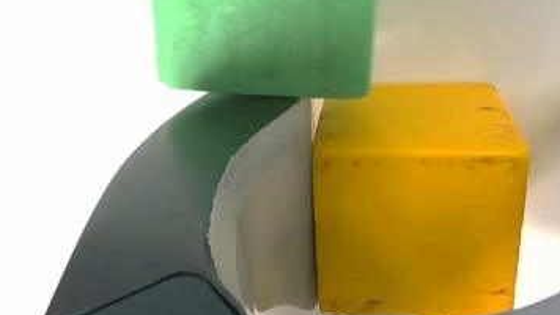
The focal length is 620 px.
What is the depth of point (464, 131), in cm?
11.6
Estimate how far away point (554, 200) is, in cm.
15.7
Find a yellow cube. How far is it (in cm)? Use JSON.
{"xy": [422, 164], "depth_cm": 10.8}
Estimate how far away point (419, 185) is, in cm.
10.9
